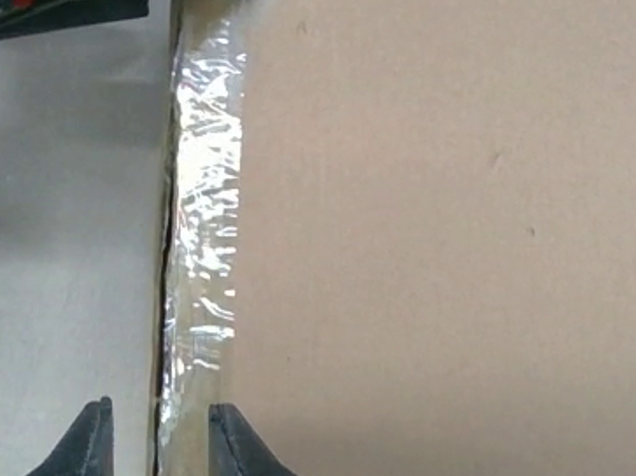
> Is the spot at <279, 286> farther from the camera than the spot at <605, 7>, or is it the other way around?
The spot at <605, 7>.
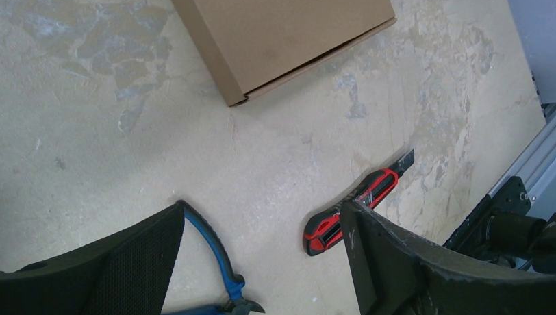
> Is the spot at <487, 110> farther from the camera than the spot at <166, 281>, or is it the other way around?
The spot at <487, 110>.
